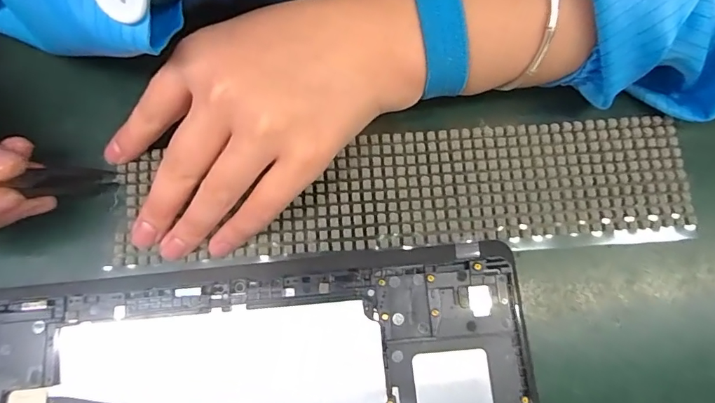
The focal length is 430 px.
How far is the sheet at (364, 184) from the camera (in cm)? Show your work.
Opposite edges: (125, 214), (687, 176)
Actual size ~ 28.4 cm
Size in the image = sqrt((687 - 125)**2 + (214 - 176)**2) = 563 px
Distance from the camera = focal length * actual size / size in the image = 430 * 28.4 / 563 = 21.7 cm
